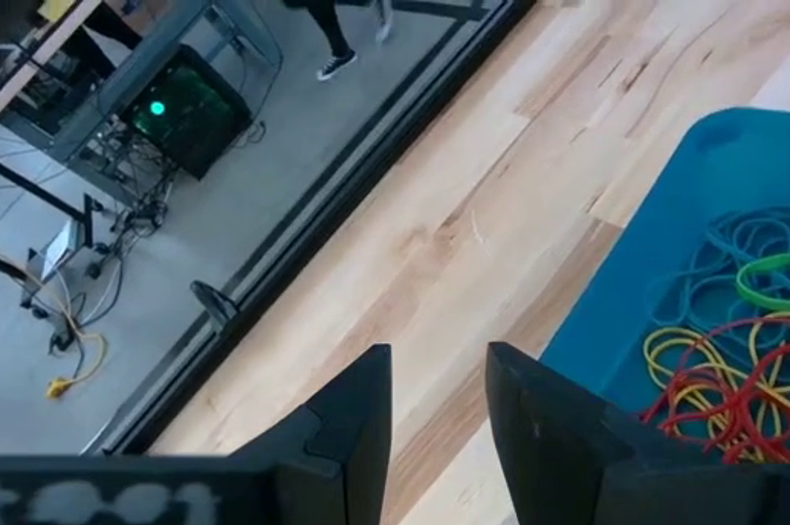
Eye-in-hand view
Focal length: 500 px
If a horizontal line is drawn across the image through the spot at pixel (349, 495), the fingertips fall above it.
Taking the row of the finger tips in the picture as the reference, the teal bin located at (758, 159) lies above it.
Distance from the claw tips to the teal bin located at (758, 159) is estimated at 226 millimetres.
